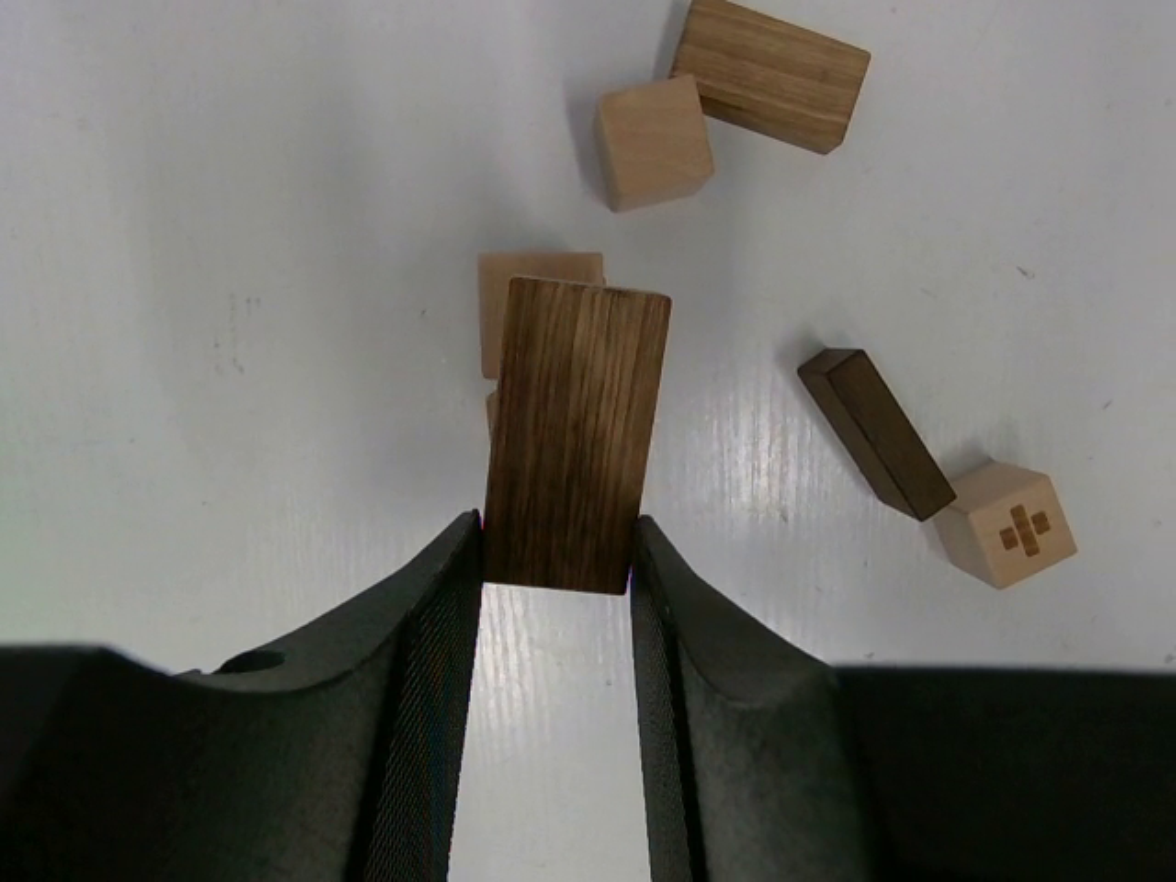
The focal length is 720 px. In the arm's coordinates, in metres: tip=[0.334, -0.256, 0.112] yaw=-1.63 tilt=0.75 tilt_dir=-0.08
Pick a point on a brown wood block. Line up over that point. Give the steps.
Brown wood block: pixel (576, 430)
Going straight down, the gripper lands at: (556, 530)
Offset right in the image ≈ 0.004 m
Offset up in the image ≈ 0.022 m
Image right, in the arm's axes = (cos(yaw), sin(yaw)) = (cos(-1.63), sin(-1.63)) = (-0.059, -0.998)
Image up, in the arm's axes = (-sin(yaw), cos(yaw)) = (0.998, -0.059)
Move = offset right × image right + offset up × image up = 0.004 × (-0.059, -0.998) + 0.022 × (0.998, -0.059) = (0.022, -0.005) m
Target = tip + move = (0.334, -0.256) + (0.022, -0.005) = (0.356, -0.261) m
Distance to move = √(0.022² + (-0.005)²) = 0.023 m
Lined up already (within 0.02 m)? 0.023 ≥ 0.02, so no
